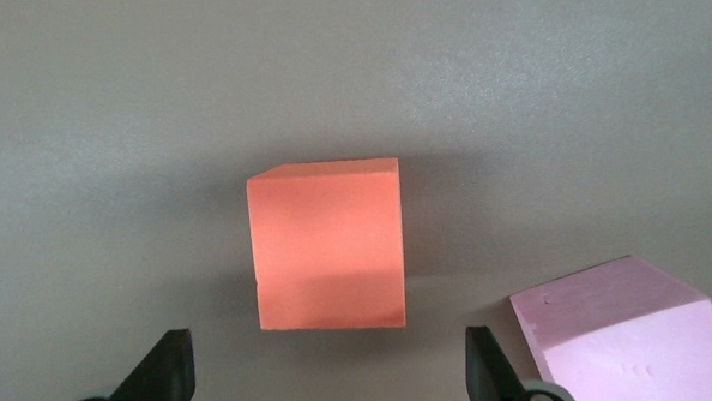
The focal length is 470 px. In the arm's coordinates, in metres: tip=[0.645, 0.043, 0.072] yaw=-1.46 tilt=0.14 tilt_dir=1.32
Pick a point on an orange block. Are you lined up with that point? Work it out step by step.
Orange block: pixel (327, 245)
Going straight down, the gripper lands at: (340, 312)
Offset right in the image ≈ -0.004 m
Offset up in the image ≈ 0.028 m
Image right, in the arm's axes = (cos(yaw), sin(yaw)) = (cos(-1.46), sin(-1.46)) = (0.111, -0.994)
Image up, in the arm's axes = (-sin(yaw), cos(yaw)) = (0.994, 0.111)
Move = offset right × image right + offset up × image up = -0.004 × (0.111, -0.994) + 0.028 × (0.994, 0.111) = (0.027, 0.007) m
Target = tip + move = (0.645, 0.043) + (0.027, 0.007) = (0.672, 0.050) m
Distance to move = √(0.027² + 0.007²) = 0.028 m
Lined up (within 0.02 m)? 0.028 ≥ 0.02, so no
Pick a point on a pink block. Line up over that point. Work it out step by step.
Pink block: pixel (627, 343)
Going straight down, the gripper lands at: (340, 312)
Offset right in the image ≈ 0.109 m
Offset up in the image ≈ -0.009 m
Image right, in the arm's axes = (cos(yaw), sin(yaw)) = (cos(-1.46), sin(-1.46)) = (0.111, -0.994)
Image up, in the arm's axes = (-sin(yaw), cos(yaw)) = (0.994, 0.111)
Move = offset right × image right + offset up × image up = 0.109 × (0.111, -0.994) + (-0.009) × (0.994, 0.111) = (0.003, -0.109) m
Target = tip + move = (0.645, 0.043) + (0.003, -0.109) = (0.648, -0.066) m
Distance to move = √(0.003² + (-0.109)²) = 0.109 m
Lined up already (within 0.02 m)? 0.109 ≥ 0.02, so no
